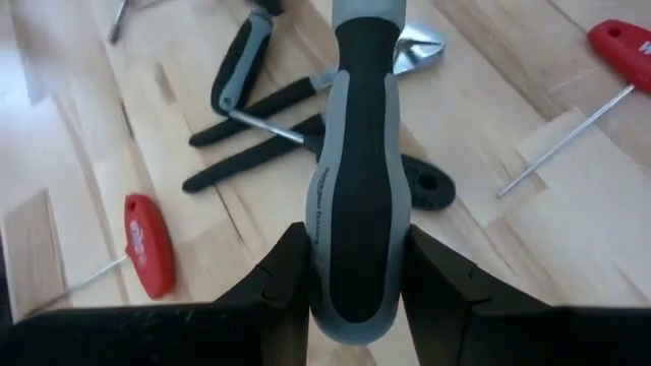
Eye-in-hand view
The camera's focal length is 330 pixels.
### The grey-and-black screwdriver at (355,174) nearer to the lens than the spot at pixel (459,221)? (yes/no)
yes

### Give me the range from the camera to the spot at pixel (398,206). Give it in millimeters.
The distance between the lens and the spot at pixel (398,206) is 86 mm.

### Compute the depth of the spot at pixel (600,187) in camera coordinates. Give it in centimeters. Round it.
Relative to the camera, the spot at pixel (600,187) sits at a depth of 18 cm.

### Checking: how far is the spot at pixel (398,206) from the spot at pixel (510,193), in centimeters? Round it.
The vector from the spot at pixel (398,206) to the spot at pixel (510,193) has a length of 13 cm.

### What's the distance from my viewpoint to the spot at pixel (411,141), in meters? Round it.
From the lens, the spot at pixel (411,141) is about 0.21 m away.

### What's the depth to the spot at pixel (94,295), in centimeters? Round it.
The range from the camera to the spot at pixel (94,295) is 23 cm.

